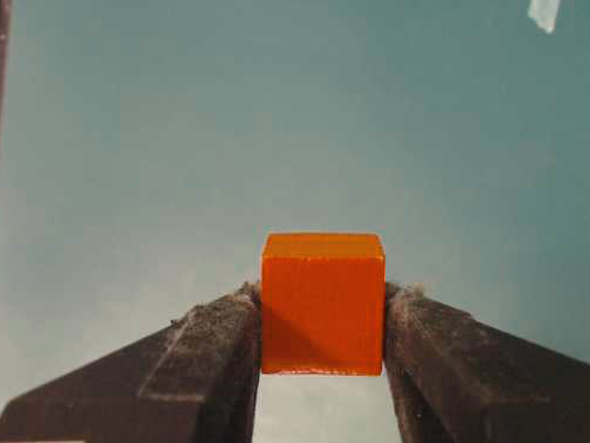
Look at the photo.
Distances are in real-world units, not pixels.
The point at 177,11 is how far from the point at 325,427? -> about 21.2 cm
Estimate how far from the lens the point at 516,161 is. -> about 34.6 cm
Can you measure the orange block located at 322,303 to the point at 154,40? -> about 23.8 cm
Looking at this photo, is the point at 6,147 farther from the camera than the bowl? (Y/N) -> bowl not visible
